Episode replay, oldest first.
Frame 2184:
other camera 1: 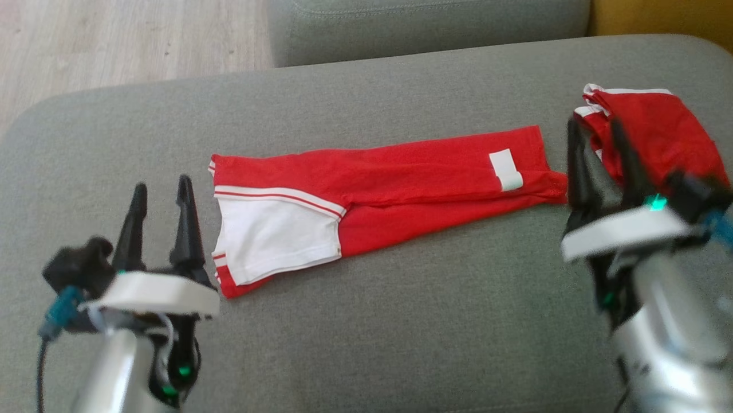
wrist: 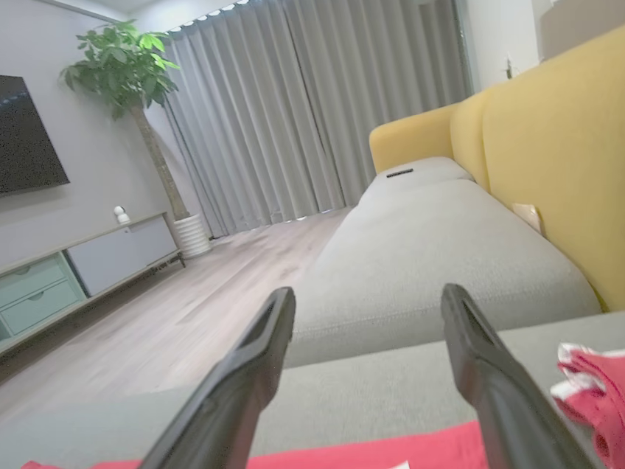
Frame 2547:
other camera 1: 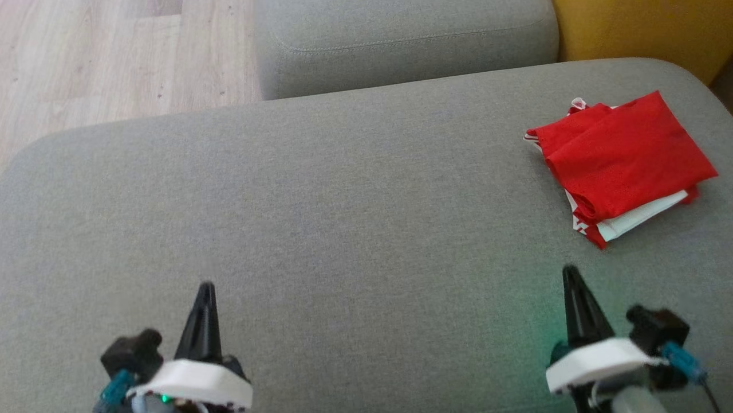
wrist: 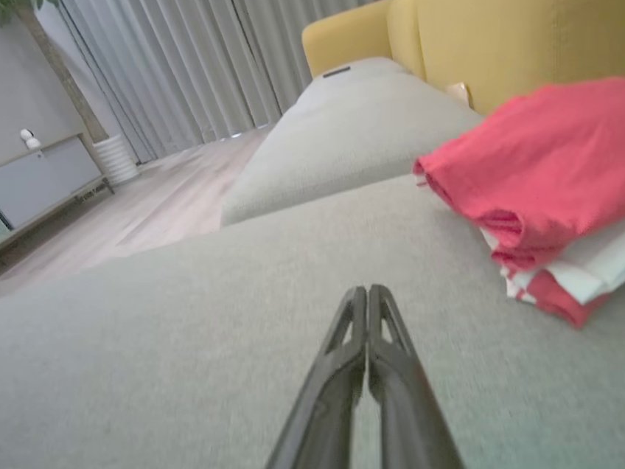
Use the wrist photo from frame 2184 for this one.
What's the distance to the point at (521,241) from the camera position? ~0.66 m
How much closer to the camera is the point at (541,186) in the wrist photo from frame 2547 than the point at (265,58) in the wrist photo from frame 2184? 3.55 m
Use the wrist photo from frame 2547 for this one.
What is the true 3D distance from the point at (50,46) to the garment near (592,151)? ~3.93 m
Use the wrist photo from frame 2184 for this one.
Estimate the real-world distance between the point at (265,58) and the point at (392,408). ~3.94 m
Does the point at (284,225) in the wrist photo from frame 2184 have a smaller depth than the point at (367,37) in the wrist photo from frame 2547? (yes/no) No
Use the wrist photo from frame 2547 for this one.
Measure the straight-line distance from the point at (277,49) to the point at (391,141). ~3.35 m
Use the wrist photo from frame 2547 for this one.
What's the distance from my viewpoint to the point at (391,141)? ~0.66 m
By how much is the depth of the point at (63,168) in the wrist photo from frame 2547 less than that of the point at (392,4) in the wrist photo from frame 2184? 0.63 m
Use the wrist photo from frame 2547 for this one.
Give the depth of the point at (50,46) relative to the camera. ~3.15 m
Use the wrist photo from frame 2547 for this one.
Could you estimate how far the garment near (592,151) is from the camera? ~0.19 m
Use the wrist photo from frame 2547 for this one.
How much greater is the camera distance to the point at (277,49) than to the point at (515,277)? ~3.41 m
